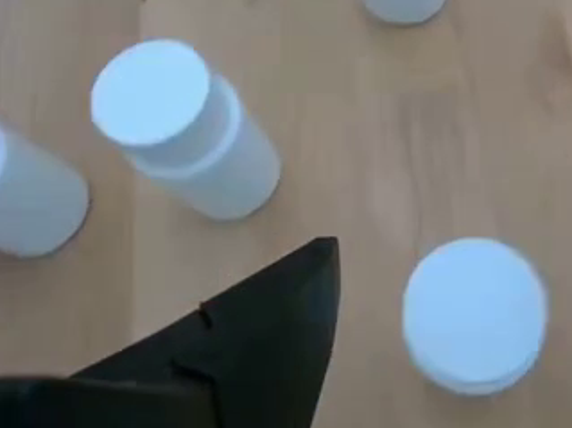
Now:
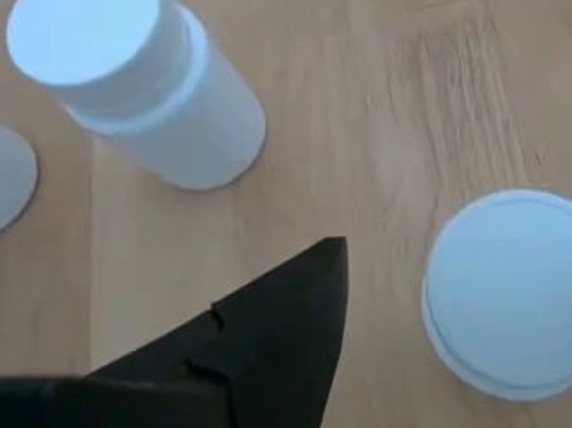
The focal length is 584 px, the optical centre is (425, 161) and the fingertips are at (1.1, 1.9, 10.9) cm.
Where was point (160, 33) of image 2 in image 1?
[208, 107]
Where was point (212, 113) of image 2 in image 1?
[240, 162]
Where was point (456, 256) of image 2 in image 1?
[427, 287]
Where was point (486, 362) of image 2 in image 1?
[442, 368]
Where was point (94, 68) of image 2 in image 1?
[158, 133]
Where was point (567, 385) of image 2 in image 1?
[511, 382]
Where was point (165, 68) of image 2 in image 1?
[210, 132]
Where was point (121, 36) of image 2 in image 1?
[178, 109]
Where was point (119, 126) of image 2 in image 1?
[170, 173]
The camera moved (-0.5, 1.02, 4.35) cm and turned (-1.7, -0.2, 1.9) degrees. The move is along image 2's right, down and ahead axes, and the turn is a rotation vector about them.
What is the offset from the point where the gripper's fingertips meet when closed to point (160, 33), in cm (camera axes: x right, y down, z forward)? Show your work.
Match in image 1: (208, 107)
Lens distortion: small
Corrected for the turn = (208, 107) rotated by (1.7, 0.2, -1.9) degrees = (208, 97)
Shift in y = 97 - 33 = 64 px
Pixels from centre = 97 - 161 = -64 px
Depth = (focal length · move down - pixels from centre · move ahead) / shift = (584 · 1.02 - (-64) · 4.35) / 64 = (595.68 - (-278.4)) / 64 = 874.08 / 64 = 13.7 cm
Right of the camera = (x - centre x) · depth / focal length = (160 - 425) · 13.7 / 584 = -6.2 cm
Down from the camera = (y - centre y) · depth / focal length = (33 - 161) · 13.7 / 584 = -3.0 cm
From the fingertips = (right, down, depth) - fingertips = (-6.2, -3.0, 13.7) - (1.1, 1.9, 10.9) = (-7.3, -4.9, 2.8) cm
Between the fingers? no
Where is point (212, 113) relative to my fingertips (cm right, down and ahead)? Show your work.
Match in image 1: (240, 162)
Lens distortion: small
Corrected for the turn = (240, 162) rotated by (1.7, 0.2, -1.9) degrees = (242, 151)
Shift in y = 151 - 113 = 38 px
Pixels from centre = 151 - 161 = -10 px
Depth = (focal length · move down - pixels from centre · move ahead) / shift = (584 · 1.02 - (-10) · 4.35) / 38 = (595.68 - (-43.5)) / 38 = 639.18 / 38 = 16.8 cm
Right of the camera = (x - centre x) · depth / focal length = (212 - 425) · 16.8 / 584 = -6.1 cm
Down from the camera = (y - centre y) · depth / focal length = (113 - 161) · 16.8 / 584 = -1.4 cm
From the fingertips = (right, down, depth) - fingertips = (-6.1, -1.4, 16.8) - (1.1, 1.9, 10.9) = (-7.2, -3.3, 5.9) cm
Between the fingers? no
